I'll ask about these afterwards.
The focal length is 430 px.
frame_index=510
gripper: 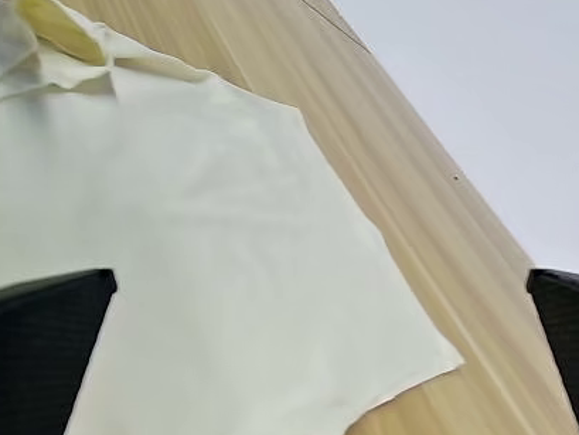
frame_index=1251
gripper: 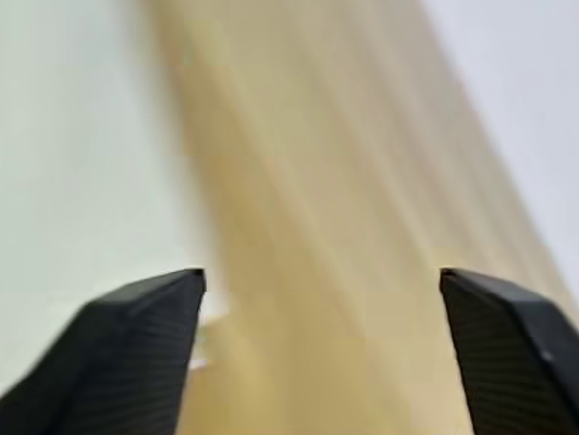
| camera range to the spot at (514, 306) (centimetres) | 7 |
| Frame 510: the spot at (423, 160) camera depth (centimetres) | 59 |
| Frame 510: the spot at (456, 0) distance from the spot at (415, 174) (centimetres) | 30 |
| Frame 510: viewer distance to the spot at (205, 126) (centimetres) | 32 |
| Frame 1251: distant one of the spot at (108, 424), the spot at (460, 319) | spot at (460, 319) |
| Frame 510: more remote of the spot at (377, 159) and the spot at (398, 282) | spot at (377, 159) |
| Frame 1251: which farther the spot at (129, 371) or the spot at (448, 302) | spot at (448, 302) |
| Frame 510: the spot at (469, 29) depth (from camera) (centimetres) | 65 |
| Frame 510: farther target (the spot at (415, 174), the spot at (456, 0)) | spot at (456, 0) |
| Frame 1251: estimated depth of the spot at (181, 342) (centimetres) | 8 |
